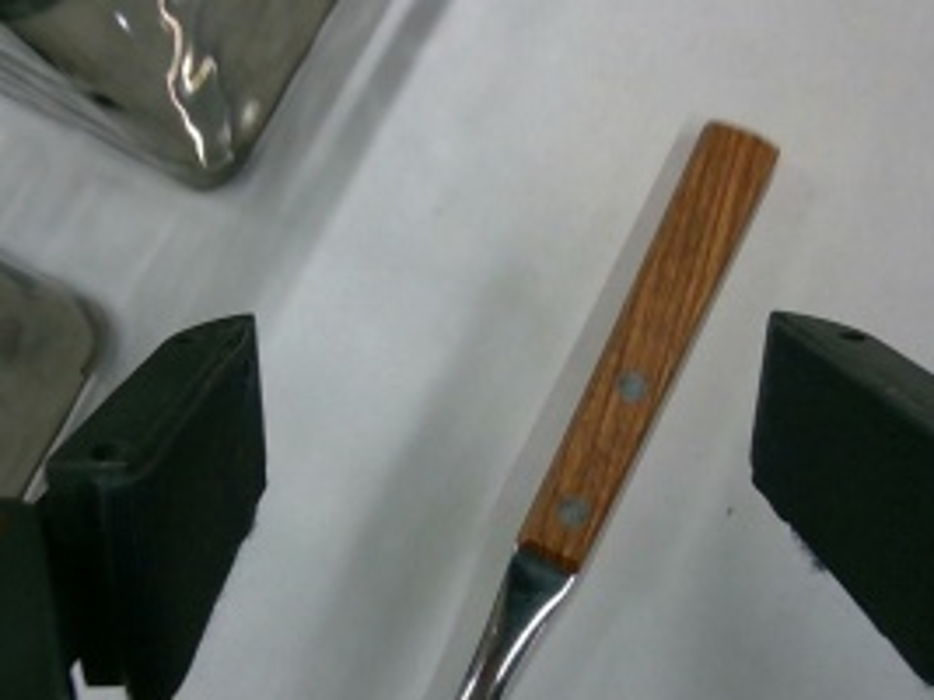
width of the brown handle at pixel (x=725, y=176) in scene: 15 mm
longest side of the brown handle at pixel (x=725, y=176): 95 mm
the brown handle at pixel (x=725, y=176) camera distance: 157 mm
